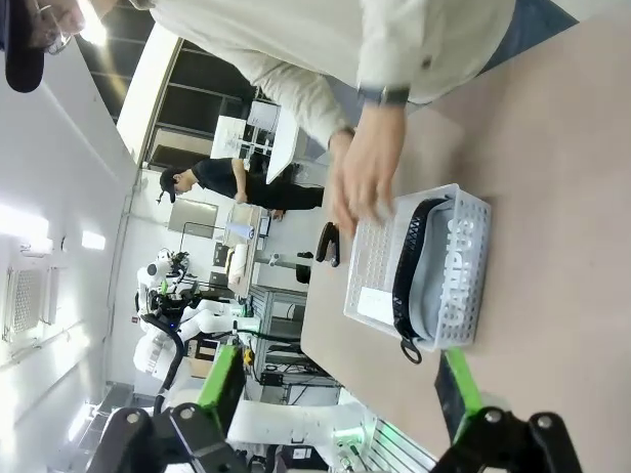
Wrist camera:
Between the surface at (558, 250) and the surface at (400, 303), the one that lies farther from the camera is the surface at (400, 303).
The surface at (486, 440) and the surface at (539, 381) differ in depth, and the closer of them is the surface at (486, 440).
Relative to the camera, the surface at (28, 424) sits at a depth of two hundred eighty-two centimetres.
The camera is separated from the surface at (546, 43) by thirty-nine centimetres.
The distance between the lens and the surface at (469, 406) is ten centimetres.
